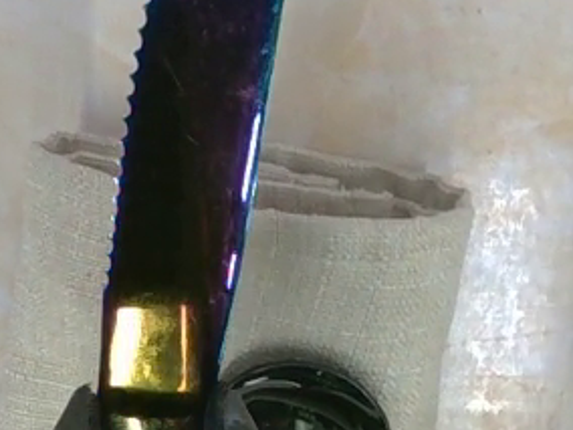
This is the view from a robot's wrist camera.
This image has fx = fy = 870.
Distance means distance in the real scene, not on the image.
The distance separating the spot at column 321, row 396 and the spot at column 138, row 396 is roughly 0.041 m.
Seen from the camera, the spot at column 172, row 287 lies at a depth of 0.128 m.
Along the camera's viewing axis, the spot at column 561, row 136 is 0.194 m out.
